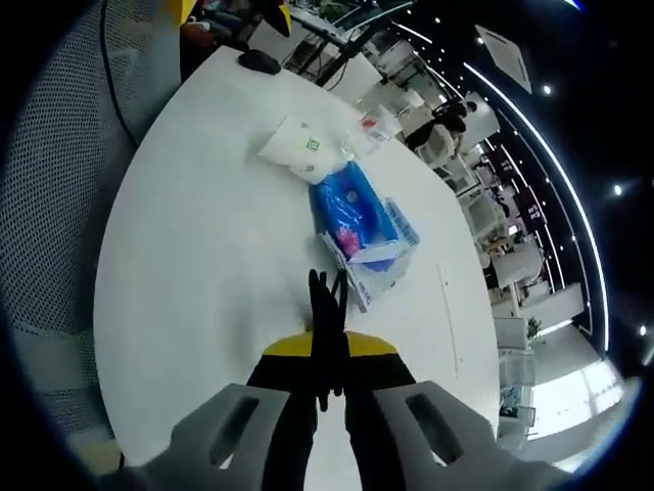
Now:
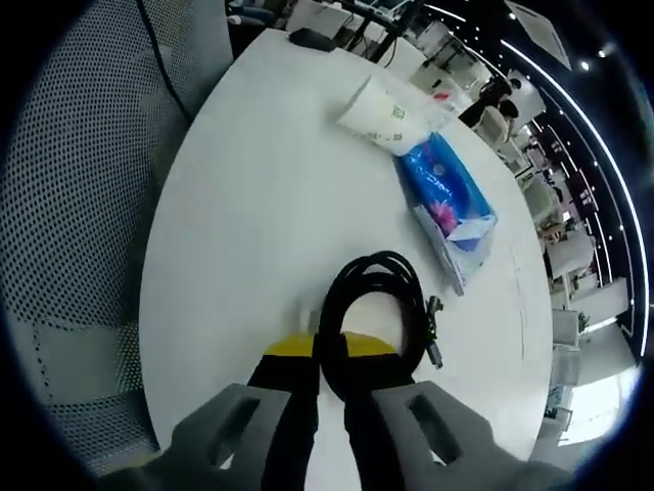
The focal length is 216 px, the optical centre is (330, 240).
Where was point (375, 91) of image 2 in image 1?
[292, 126]
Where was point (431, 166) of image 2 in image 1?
[345, 193]
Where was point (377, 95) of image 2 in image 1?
[293, 130]
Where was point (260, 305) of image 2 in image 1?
[180, 314]
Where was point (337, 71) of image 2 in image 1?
[276, 96]
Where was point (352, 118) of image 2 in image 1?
[269, 151]
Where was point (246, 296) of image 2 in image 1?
[170, 306]
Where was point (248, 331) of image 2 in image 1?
[172, 335]
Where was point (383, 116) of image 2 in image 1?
[298, 148]
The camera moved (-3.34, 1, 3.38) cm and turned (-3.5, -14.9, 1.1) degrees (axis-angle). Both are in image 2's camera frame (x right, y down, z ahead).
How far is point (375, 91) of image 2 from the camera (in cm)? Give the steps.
Match in image 1: (292, 126)
Lens distortion: too large to triangulate
Estimated depth ≈ 17.5 cm
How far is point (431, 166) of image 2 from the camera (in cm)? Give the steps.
Match in image 1: (345, 193)
Lens distortion: too large to triangulate
Estimated depth ≈ 23.0 cm
